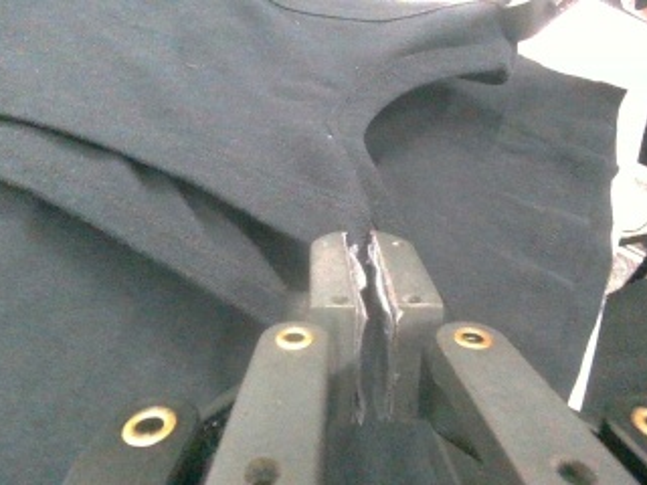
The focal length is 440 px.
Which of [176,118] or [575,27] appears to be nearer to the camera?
[176,118]

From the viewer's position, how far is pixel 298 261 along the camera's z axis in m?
0.167

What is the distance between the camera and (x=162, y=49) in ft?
0.722

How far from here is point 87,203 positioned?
155mm

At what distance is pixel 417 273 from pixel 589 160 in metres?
0.205

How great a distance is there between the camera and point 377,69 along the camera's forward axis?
22.2 centimetres

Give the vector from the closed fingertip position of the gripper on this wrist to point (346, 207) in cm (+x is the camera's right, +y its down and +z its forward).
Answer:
(0.0, -2.0, 5.5)

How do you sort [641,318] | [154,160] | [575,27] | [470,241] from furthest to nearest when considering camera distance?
[575,27] → [641,318] → [470,241] → [154,160]

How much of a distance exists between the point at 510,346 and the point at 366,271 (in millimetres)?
58

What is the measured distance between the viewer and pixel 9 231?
153 mm

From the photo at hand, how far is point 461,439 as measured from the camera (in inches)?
2.49

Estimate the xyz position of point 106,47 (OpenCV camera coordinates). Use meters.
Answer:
(-0.109, -0.098, 0.216)

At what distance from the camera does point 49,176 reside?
160 millimetres

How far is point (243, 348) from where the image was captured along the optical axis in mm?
144

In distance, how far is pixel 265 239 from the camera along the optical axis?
16.7cm

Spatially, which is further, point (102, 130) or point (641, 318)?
point (641, 318)

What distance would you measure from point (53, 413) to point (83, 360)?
0.017 meters

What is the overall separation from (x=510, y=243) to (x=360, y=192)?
0.079 metres

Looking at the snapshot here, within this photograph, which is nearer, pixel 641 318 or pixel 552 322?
pixel 552 322

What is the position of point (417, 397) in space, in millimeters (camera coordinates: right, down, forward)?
(18, 29, 83)

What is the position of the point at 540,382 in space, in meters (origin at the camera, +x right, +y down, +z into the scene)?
(0.030, 0.020, 0.062)

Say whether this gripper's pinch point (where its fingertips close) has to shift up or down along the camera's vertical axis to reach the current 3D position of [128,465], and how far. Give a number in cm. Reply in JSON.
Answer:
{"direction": "down", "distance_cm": 2.0}

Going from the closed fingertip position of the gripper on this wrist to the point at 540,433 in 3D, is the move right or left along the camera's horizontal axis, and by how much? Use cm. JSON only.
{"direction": "right", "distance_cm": 1.8}

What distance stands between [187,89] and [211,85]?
0.012m

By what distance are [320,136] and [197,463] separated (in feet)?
0.497

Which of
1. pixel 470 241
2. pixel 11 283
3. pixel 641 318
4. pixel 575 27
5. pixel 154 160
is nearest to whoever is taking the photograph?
pixel 11 283

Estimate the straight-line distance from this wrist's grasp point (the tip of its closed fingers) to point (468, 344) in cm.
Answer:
4.6
